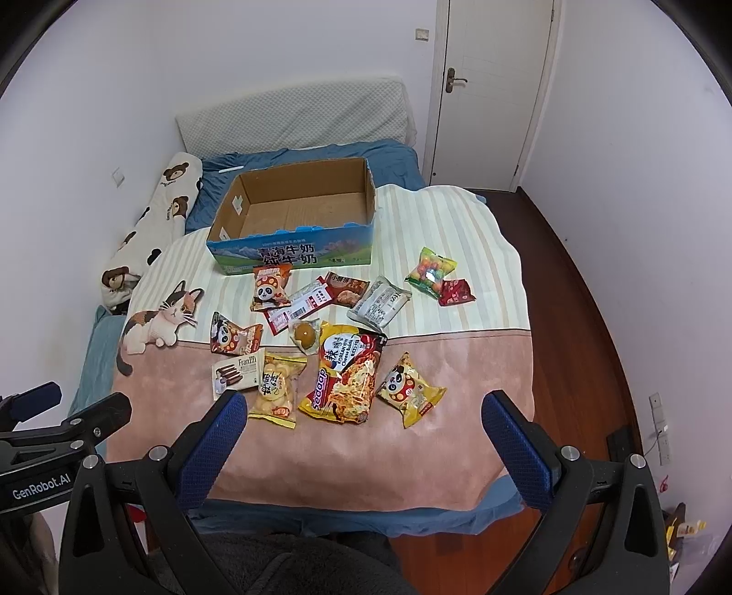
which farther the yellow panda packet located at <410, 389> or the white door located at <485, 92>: The white door
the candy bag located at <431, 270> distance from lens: 21.8 inches
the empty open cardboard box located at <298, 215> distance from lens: 26.7 inches
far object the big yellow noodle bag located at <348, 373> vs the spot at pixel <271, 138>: The spot at pixel <271, 138>
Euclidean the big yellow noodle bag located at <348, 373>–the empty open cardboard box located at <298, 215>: 17.1 inches
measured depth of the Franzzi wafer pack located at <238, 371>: 19.2 inches
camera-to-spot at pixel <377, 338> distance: 19.8 inches
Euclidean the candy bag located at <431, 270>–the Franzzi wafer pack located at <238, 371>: 16.7 inches
